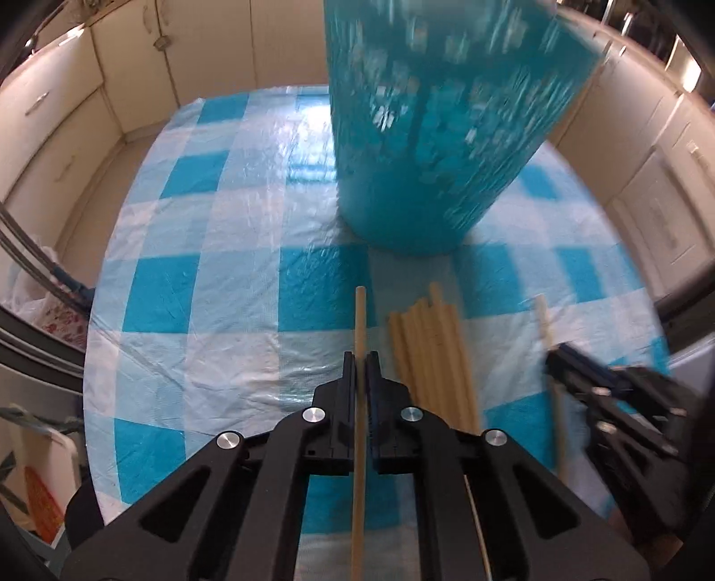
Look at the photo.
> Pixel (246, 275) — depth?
160 millimeters
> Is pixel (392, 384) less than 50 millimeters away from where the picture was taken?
nope
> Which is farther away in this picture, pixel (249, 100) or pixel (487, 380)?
pixel (249, 100)
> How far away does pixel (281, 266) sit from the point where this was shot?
165 millimeters
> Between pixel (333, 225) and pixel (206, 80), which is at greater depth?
pixel (206, 80)
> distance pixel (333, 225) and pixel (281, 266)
45 millimeters
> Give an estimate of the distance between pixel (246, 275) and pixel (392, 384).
111 millimeters
